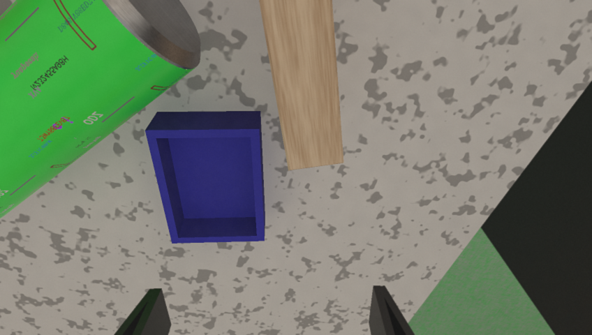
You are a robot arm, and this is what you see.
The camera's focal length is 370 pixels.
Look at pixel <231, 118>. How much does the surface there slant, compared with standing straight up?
0 deg
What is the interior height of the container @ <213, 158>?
1.6 cm
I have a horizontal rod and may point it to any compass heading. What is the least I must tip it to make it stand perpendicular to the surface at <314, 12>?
90 deg
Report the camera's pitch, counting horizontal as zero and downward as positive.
57 deg
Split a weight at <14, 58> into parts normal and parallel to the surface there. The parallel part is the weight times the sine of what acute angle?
26 deg
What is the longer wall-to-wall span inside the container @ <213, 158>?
6.2 cm
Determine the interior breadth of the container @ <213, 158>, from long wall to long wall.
4.3 cm
